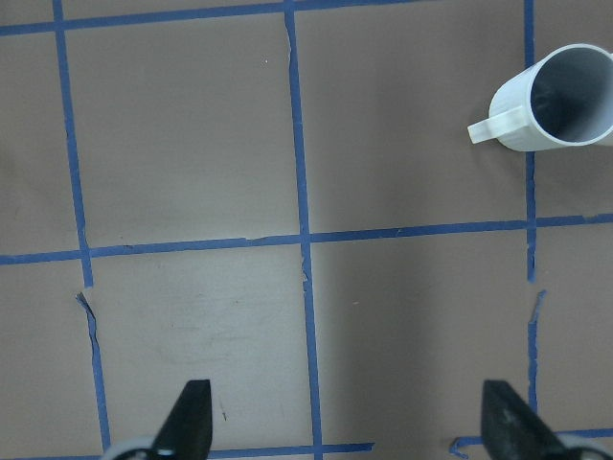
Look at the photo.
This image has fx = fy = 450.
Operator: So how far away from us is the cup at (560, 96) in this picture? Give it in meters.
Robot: 0.450 meters
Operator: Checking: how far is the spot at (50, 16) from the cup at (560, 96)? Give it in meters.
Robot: 0.521 meters
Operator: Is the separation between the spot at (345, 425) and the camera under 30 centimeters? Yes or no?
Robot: no
